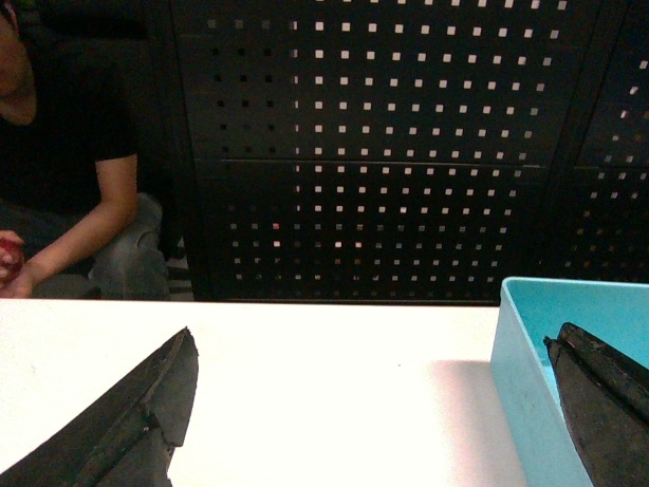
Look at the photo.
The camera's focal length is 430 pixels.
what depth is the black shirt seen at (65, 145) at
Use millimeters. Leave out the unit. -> 898
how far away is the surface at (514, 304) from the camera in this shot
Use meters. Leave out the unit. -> 0.351
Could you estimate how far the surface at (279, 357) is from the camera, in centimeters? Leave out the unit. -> 44.4
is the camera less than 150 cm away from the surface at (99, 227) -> Yes.
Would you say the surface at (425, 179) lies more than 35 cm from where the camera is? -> Yes.
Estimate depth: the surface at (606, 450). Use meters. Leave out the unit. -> 0.080
